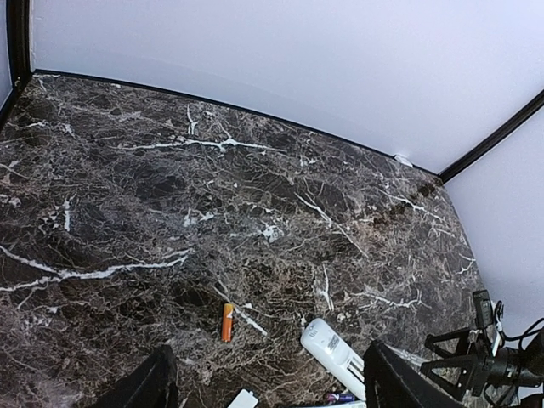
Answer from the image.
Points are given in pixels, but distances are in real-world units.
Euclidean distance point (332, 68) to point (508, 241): 74 centimeters
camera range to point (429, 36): 44 centimeters
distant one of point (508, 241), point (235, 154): point (508, 241)
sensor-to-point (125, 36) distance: 37 centimeters
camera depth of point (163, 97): 44 centimeters
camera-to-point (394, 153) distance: 75 centimeters
